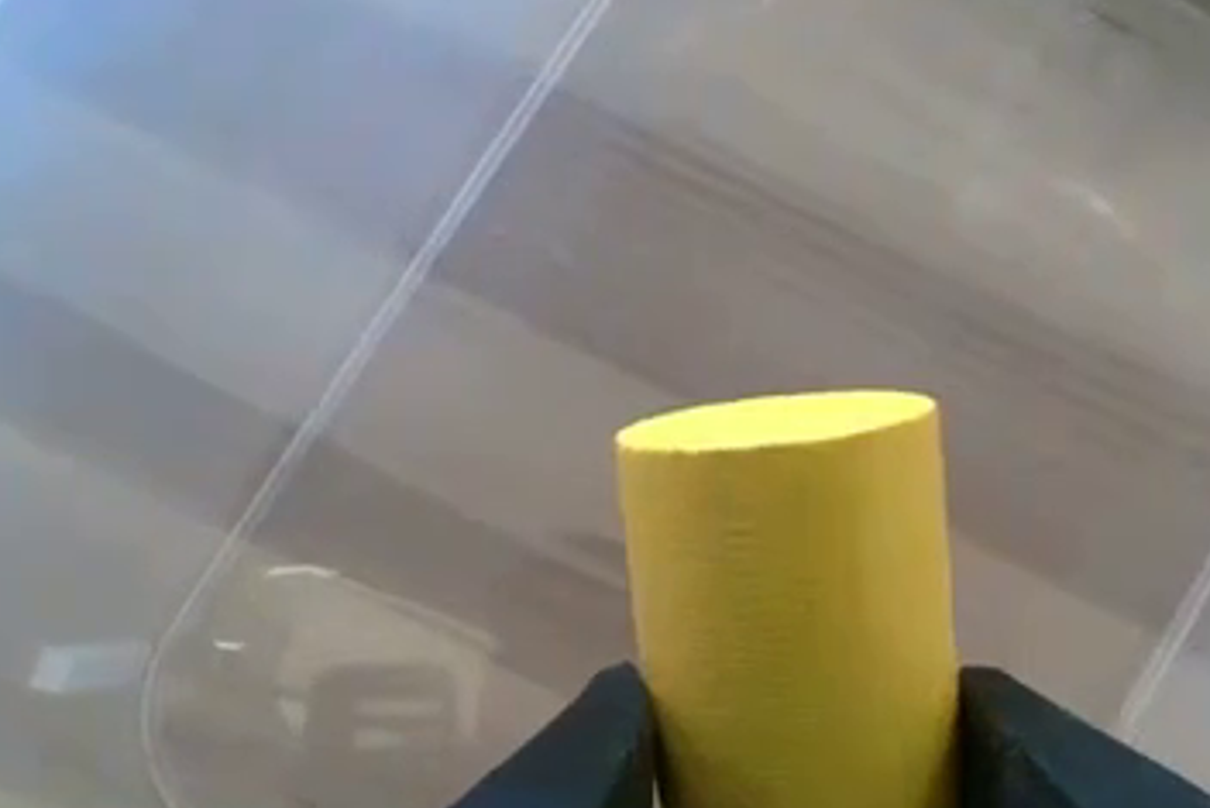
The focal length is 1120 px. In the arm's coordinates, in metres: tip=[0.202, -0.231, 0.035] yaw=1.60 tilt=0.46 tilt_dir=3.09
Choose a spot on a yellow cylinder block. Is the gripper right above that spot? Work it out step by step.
Yellow cylinder block: at (792, 713)
Going straight down, the gripper lands at: (811, 714)
Offset right in the image ≈ -0.004 m
Offset up in the image ≈ 0.001 m
Image right, in the arm's axes = (cos(yaw), sin(yaw)) = (cos(1.60), sin(1.60)) = (-0.029, 1.000)
Image up, in the arm's axes = (-sin(yaw), cos(yaw)) = (-1.000, -0.029)
Move = offset right × image right + offset up × image up = -0.004 × (-0.029, 1.000) + 0.001 × (-1.000, -0.029) = (-0.001, -0.004) m
Target = tip + move = (0.202, -0.231) + (-0.001, -0.004) = (0.201, -0.235) m
Length of the move = √((-0.001)² + (-0.004)²) = 0.004 m
Lined up (within 0.02 m)? 0.004 < 0.02, so yes
